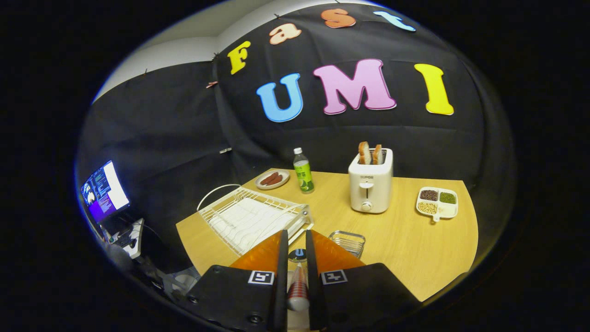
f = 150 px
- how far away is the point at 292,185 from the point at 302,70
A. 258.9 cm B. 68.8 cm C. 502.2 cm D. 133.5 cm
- B
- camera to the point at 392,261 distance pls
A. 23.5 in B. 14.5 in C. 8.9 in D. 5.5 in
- C
